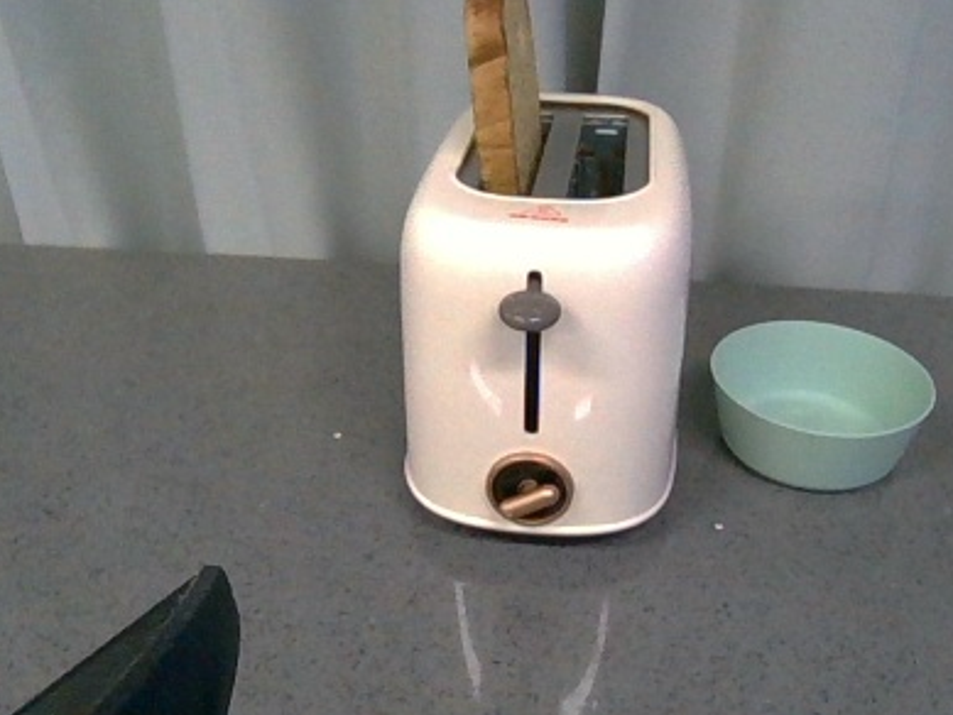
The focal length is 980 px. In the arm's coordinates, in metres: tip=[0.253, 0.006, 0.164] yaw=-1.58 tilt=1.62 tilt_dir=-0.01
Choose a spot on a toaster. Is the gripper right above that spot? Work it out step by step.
Toaster: at (545, 302)
Going straight down, the gripper lands: below the picture
Error right in the picture ≈ -0.001 m
Error up in the picture ≈ 0.276 m
Picture right, in the arm's axes = (cos(yaw), sin(yaw)) = (cos(-1.58), sin(-1.58)) = (-0.009, -1.000)
Picture up, in the arm's axes = (-sin(yaw), cos(yaw)) = (1.000, -0.009)
Move = error right * picture right + error up * picture up = -0.001 * (-0.009, -1.000) + 0.276 * (1.000, -0.009) = (0.276, -0.001) m
Target = tip + move = (0.253, 0.006) + (0.276, -0.001) = (0.529, 0.005) m
Length of the move = sqrt(0.276^2 + (-0.001)^2) = 0.276 m
Lined up (within 0.02 m)? 0.276 >= 0.02, so no
